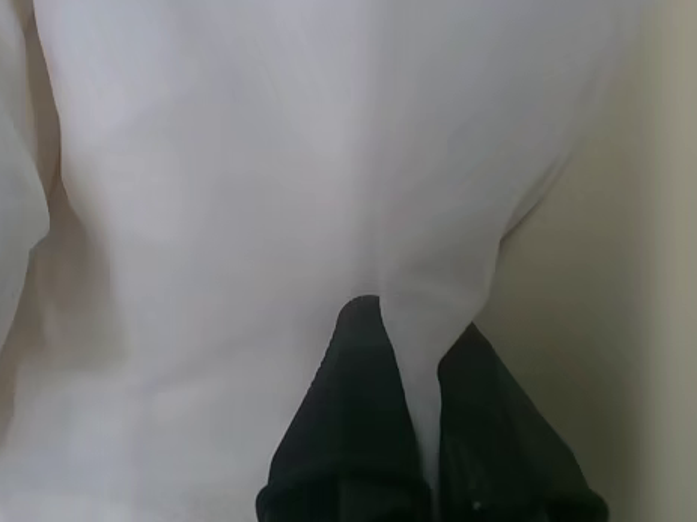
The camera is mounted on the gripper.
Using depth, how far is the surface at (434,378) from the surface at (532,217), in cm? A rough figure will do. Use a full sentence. The surface at (532,217) lies at a distance from the surface at (434,378) of about 3 cm.
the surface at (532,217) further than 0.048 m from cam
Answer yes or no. Yes
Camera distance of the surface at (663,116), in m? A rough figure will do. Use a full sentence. From where the picture was taken, the surface at (663,116) is about 0.08 m away.
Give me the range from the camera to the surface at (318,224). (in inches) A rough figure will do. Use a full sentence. Relative to the camera, the surface at (318,224) sits at a depth of 4 in.
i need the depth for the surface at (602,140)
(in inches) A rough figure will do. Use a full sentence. In this image, the depth of the surface at (602,140) is roughly 3 in.
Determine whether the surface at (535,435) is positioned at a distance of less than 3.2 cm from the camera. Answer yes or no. No
